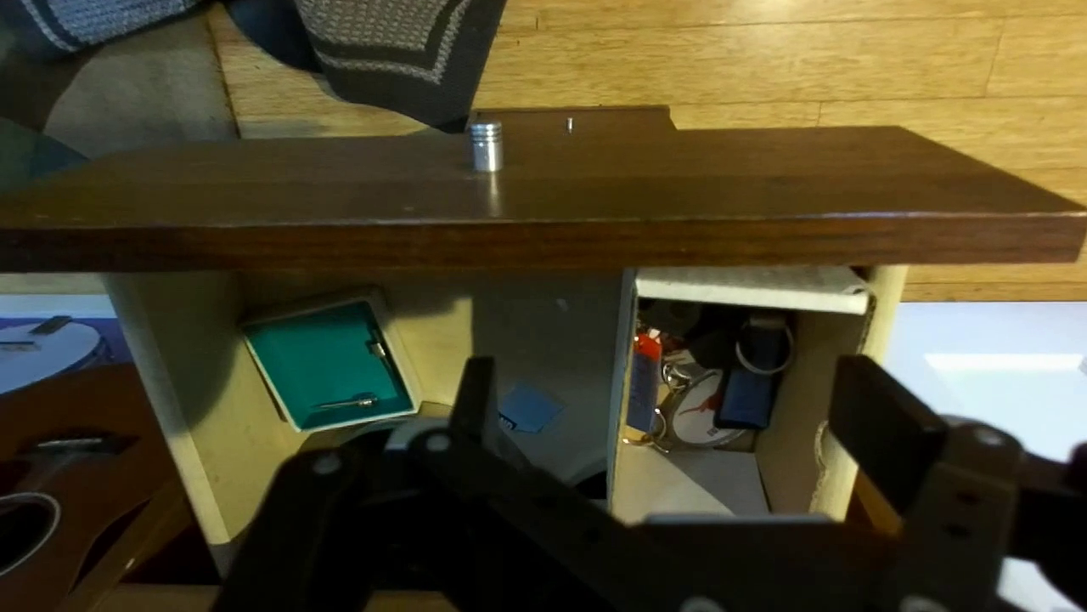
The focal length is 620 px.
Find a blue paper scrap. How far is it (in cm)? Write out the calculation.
Position in the image: (531, 406)
Edge pixels: (508, 392), (546, 426)
Size in pixels = √((546 - 508)² + (426 - 392)²) = 51 px
Actual size ≈ 2.9 cm
Distance from the camera = focal length × actual size / size in pixels = 620 × 2.9 / 51 = 35.3 cm
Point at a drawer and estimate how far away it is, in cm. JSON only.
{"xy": [183, 458], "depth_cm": 28.2}
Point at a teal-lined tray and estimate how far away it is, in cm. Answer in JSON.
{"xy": [331, 361], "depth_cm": 32.8}
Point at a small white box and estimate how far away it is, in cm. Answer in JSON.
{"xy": [751, 289], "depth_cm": 21.7}
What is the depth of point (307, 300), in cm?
31.8
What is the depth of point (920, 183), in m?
0.20
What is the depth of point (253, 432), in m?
0.33
